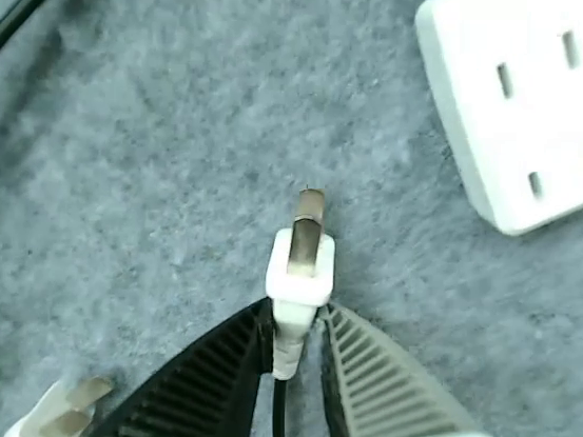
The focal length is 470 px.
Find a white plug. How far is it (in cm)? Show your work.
Pixel: (299, 276)
Endpoints: (265, 283), (332, 286)
Size in pixels = √((332 - 265)² + (286 - 283)²) = 67 px
Real size ≈ 1.5 cm
Distance from the camera = focal length · real size / size in pixels = 470 · 1.5 / 67 = 10.5 cm
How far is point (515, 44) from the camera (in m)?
0.08
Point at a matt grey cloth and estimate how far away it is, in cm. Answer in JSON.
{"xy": [154, 123], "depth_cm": 10.8}
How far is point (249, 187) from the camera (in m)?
0.12
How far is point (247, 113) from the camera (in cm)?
10.7
